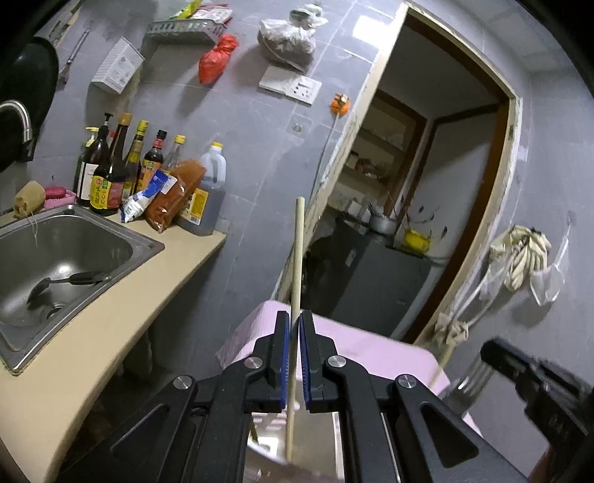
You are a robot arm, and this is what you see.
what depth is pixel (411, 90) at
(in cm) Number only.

145.2

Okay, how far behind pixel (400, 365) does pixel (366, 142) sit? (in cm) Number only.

140.2

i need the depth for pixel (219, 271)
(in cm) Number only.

72.0

